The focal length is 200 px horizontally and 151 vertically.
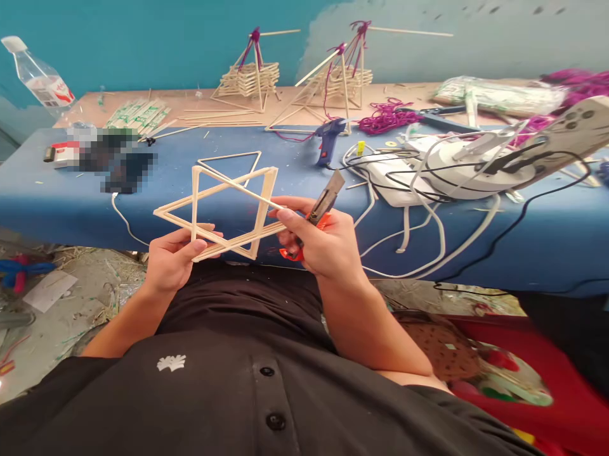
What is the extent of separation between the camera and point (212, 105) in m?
0.542

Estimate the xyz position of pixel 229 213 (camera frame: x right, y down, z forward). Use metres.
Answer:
(-0.134, -0.037, 0.379)

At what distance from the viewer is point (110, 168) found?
0.312 m

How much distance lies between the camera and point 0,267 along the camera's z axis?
0.532 metres

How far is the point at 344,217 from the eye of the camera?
267 mm

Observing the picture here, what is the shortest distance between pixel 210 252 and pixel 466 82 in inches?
34.16

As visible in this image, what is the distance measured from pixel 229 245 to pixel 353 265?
13.6cm

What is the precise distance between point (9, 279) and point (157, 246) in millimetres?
1477

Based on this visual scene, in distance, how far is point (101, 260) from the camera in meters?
0.857

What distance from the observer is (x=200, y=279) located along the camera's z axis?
45.9 cm

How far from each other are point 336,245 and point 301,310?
0.313m

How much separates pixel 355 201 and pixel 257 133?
1.026ft

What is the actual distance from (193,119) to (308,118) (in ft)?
1.011

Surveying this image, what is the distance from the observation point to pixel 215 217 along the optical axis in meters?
0.368

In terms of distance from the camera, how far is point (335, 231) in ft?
0.848

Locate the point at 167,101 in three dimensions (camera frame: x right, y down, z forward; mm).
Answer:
(-375, -506, 504)

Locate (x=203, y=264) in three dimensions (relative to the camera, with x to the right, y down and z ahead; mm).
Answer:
(-276, 146, 550)

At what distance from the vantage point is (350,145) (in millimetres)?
560
